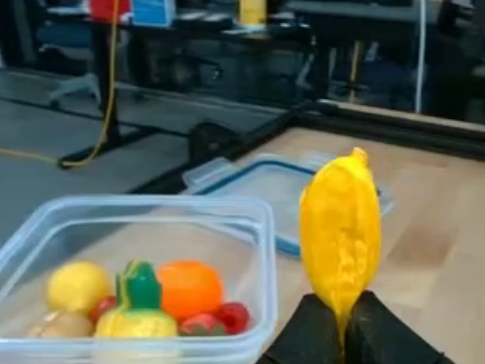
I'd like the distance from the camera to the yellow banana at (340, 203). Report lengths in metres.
0.094 metres

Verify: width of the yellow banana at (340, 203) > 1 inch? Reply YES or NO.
NO

